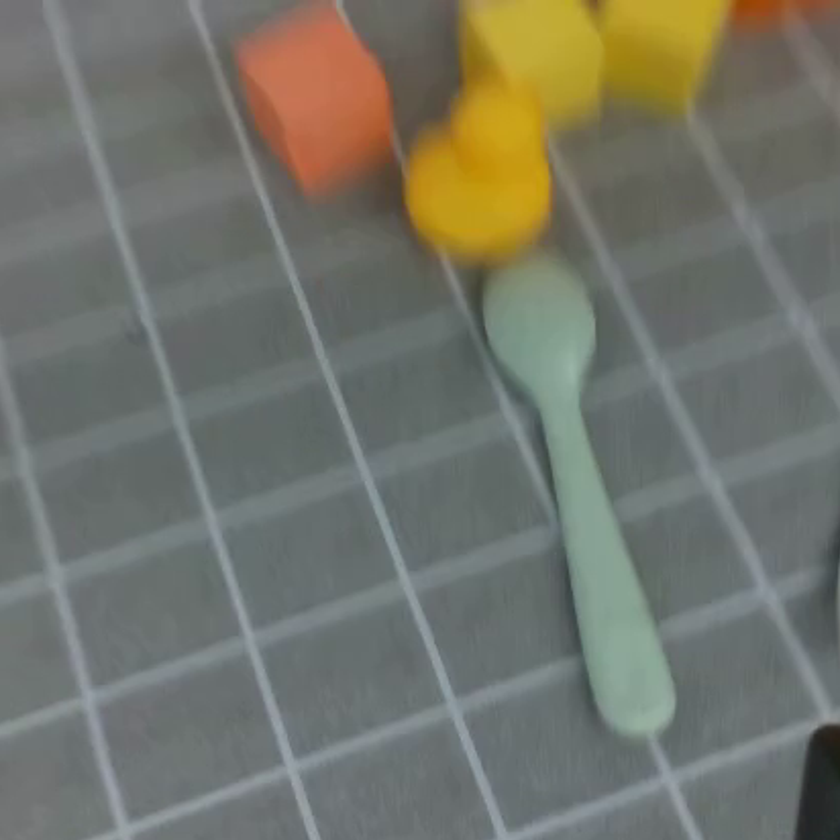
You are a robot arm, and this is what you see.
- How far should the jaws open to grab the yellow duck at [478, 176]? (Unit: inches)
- 1.9 inches
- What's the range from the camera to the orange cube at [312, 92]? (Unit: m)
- 0.405 metres
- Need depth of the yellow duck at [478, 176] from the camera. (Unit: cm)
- 40.4 centimetres
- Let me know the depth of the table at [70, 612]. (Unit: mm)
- 383 millimetres
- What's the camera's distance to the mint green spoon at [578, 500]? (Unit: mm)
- 384 millimetres
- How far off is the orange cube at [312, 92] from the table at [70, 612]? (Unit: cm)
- 18.5 centimetres
